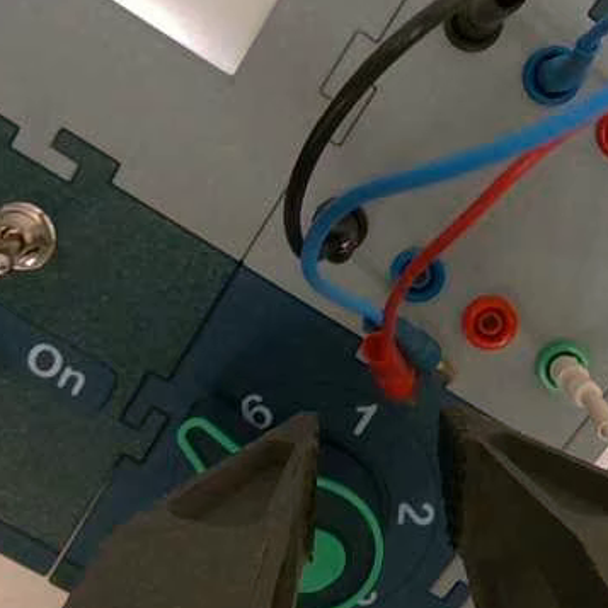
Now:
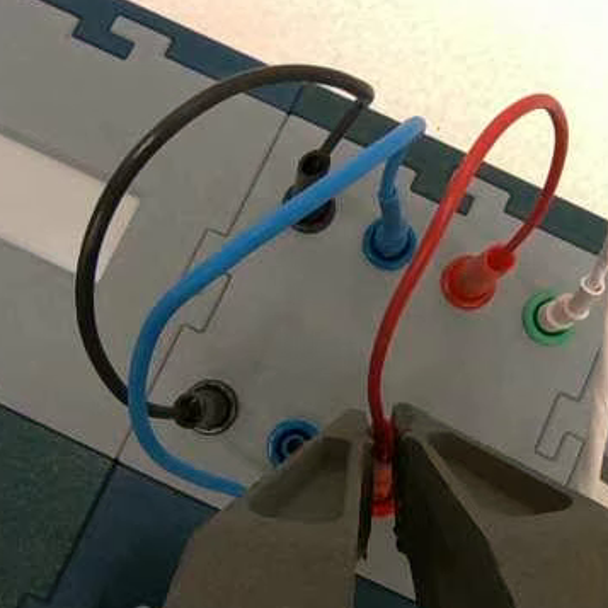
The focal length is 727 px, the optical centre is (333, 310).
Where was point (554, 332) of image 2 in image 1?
out of view
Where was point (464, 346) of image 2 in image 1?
[604, 198]
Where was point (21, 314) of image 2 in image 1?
[150, 101]
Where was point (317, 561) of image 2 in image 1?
on the gripper
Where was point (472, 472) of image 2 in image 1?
on the gripper
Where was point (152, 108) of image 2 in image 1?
out of view
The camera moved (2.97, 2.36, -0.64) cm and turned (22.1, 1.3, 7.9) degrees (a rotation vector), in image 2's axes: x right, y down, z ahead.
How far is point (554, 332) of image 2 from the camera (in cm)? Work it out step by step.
Match in image 1: out of view, so can't triangulate
Estimated depth ≈ 18.3 cm
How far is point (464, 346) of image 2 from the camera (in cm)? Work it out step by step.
Match in image 1: (604, 198)
Lens distortion: small
Corrected for the turn = (604, 198) rotated by (-22.1, -1.3, -7.9) degrees = (588, 446)
Shift in x = 588 − 464 = 124 px
Pixels from centre = 588 − 333 = 255 px
Depth = (focal length × move right − pixels from centre × move ahead) / shift = (727 × 2.97 − 255 × (-0.64)) / 124 = (2159.19 − (-163.2)) / 124 = 2322.39 / 124 = 18.7 cm
